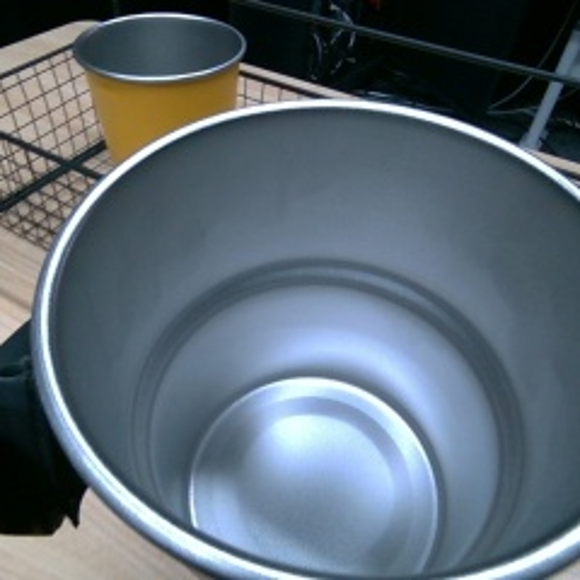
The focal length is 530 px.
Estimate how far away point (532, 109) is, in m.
1.810
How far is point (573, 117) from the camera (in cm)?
185.5
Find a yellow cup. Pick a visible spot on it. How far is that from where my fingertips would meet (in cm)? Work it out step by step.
Where the fingertips would meet: at (321, 320), depth ≈ 11.2 cm
Yellow cup: at (158, 56), depth ≈ 30.2 cm
Ahead = object depth - fingertip depth = 30.2 - 11.2 = 19.0 cm
Right of the fingertips ≈ -7.9 cm
Down from the fingertips ≈ -14.1 cm
Total distance = sqrt(ahead^2 + right^2 + down^2) = sqrt(19.0^2 + (-7.9)^2 + (-14.1)^2) = 24.9 cm
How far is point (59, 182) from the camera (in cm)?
36.4
